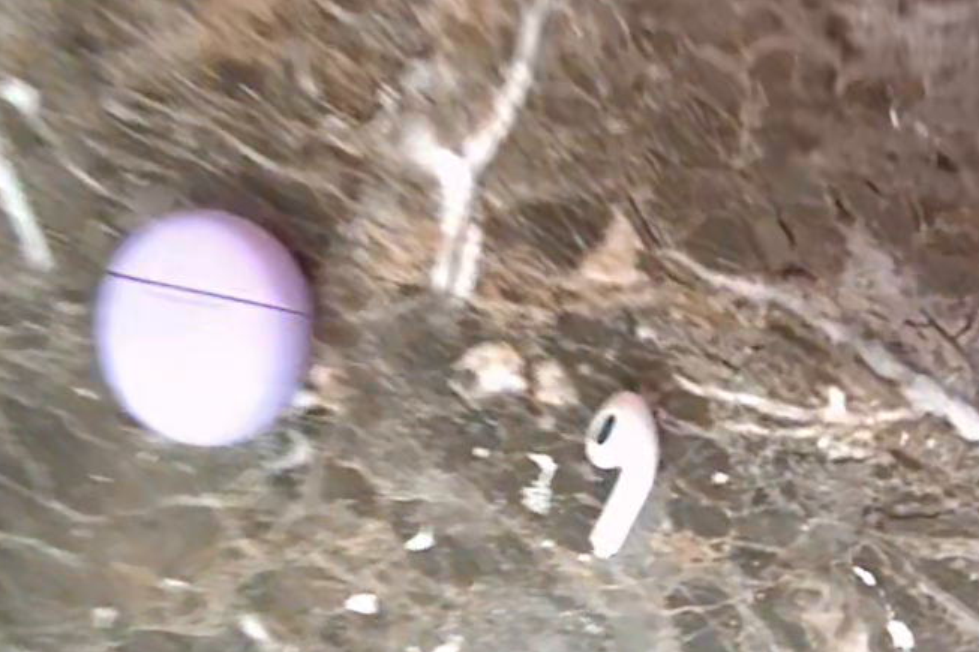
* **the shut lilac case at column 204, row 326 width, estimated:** 5.1 centimeters
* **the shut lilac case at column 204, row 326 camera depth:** 22.1 centimeters
